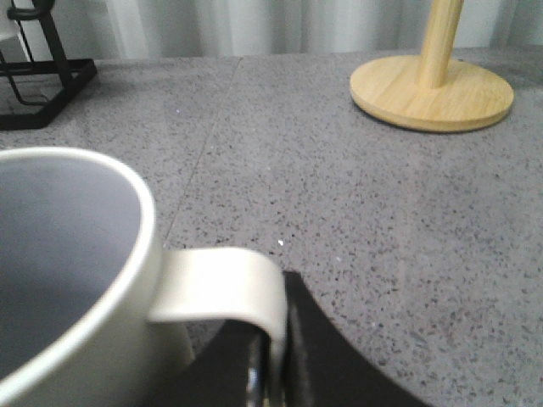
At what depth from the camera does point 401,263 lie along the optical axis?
202 mm

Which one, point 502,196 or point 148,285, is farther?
point 502,196

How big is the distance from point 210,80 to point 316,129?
0.15 meters

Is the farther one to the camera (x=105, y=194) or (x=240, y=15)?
(x=240, y=15)

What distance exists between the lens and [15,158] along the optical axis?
0.10 m

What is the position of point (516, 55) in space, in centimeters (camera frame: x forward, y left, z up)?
(42.5, -24.9, 13.9)

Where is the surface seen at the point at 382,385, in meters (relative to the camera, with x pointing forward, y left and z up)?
(0.064, -0.017, -0.029)

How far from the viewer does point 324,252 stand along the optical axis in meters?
0.21

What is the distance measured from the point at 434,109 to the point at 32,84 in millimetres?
366

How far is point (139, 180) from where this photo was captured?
0.315ft

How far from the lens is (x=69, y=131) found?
0.33 m

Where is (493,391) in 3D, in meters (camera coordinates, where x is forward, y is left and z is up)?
(0.150, -0.080, -0.070)

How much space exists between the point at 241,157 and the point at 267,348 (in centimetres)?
21.3

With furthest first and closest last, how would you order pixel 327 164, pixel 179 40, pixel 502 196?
pixel 179 40, pixel 327 164, pixel 502 196

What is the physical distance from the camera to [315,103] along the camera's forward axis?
0.35m

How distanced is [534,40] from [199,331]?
0.50 m

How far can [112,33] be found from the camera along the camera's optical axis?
1.521 ft

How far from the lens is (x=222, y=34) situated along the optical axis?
0.47m

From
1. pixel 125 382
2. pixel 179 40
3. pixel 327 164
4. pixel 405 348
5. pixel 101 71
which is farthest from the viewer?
pixel 179 40

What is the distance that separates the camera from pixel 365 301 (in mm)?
185

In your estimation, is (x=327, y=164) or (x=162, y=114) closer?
(x=327, y=164)

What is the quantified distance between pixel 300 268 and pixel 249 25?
1.099 ft

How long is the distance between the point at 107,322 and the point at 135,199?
0.109 ft
